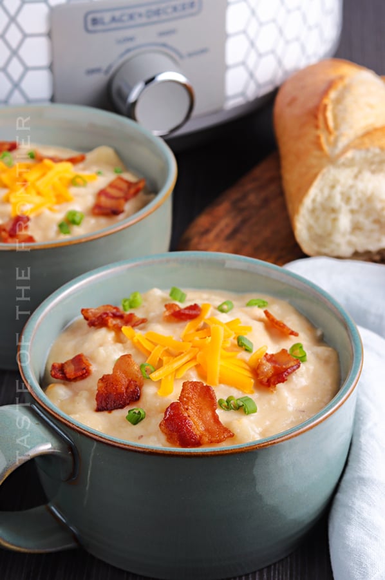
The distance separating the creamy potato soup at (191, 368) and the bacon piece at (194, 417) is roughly 3 centimetres.
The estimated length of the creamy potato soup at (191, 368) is 11 centimetres.
